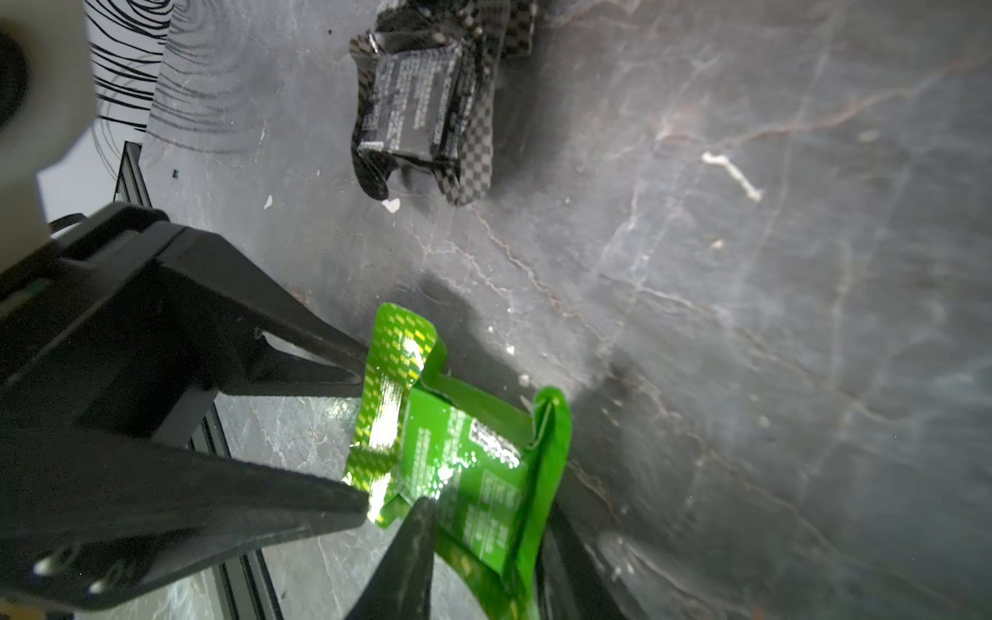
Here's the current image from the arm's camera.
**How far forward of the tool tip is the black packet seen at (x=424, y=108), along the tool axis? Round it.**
0.06 m.

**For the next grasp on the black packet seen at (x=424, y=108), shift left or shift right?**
Left.

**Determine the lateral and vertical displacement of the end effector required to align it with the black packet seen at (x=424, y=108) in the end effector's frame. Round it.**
Left by 0.02 m, up by 0.09 m.

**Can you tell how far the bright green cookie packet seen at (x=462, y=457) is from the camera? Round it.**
0.09 m.

